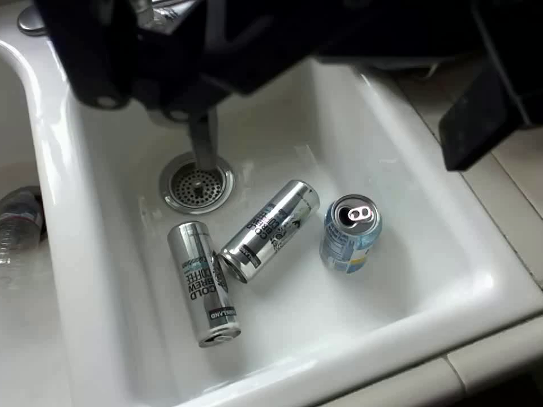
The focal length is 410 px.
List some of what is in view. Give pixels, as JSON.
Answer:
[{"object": "clear bottle", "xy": [17, 224]}]

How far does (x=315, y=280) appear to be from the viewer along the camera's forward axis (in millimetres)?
419

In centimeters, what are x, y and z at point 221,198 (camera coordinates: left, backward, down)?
(5.4, -44.5, -0.5)

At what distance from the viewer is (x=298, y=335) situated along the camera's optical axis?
0.395 m

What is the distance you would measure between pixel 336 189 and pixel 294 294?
0.126m

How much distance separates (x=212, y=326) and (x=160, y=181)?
174 millimetres

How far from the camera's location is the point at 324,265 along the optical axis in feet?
1.396

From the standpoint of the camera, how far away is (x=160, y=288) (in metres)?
0.401

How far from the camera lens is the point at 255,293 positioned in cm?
41.0

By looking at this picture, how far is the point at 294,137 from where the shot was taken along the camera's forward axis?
1.597 ft

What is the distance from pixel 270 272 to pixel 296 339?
6.9 cm

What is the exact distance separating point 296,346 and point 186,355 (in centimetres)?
10.1

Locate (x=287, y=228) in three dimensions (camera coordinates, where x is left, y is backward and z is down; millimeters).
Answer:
(-15, -398, 24)

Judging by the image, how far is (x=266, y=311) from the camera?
403 mm

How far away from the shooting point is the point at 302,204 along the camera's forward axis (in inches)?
16.03
